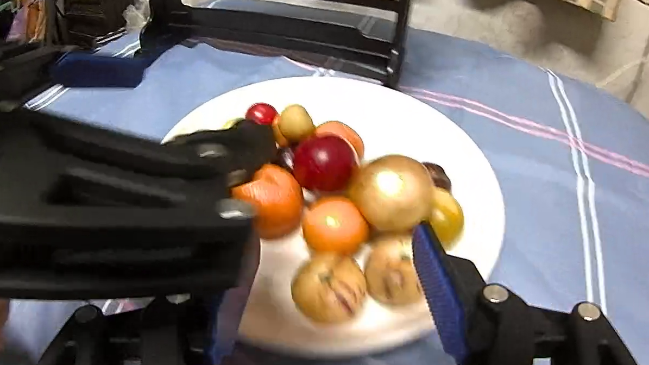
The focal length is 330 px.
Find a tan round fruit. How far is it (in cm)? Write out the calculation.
Position in the image: (391, 191)
Edges: (362, 214), (426, 170)
Span in the image = √((426 - 362)² + (214 - 170)²) = 78 px
Actual span ≈ 4.4 cm
Distance = focal length · actual span / span in the image = 330 · 4.4 / 78 = 18.6 cm
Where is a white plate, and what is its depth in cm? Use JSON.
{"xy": [391, 122], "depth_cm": 30.1}
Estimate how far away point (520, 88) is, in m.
0.384
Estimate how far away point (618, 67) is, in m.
0.722
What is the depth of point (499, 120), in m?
0.328
